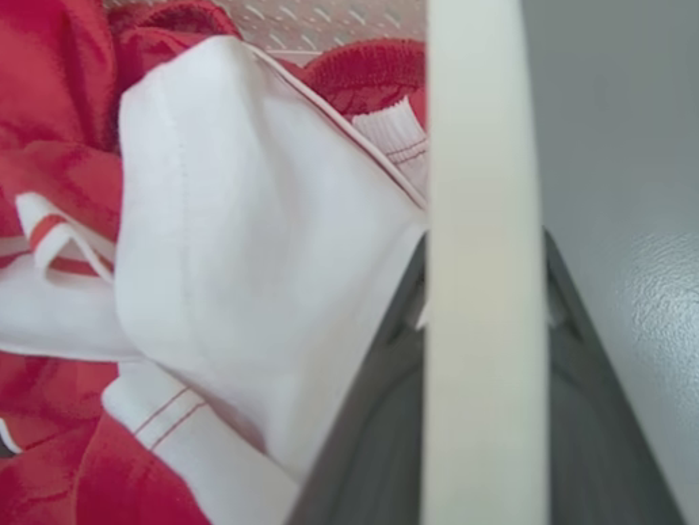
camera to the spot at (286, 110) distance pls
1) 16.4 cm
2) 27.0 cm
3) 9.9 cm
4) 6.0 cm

1) 16.4 cm

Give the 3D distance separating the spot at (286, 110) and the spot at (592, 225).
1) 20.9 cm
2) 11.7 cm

2) 11.7 cm

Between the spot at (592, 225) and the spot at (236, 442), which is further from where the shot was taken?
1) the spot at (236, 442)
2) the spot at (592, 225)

2) the spot at (592, 225)

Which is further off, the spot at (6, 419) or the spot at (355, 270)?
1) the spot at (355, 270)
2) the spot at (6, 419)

2) the spot at (6, 419)

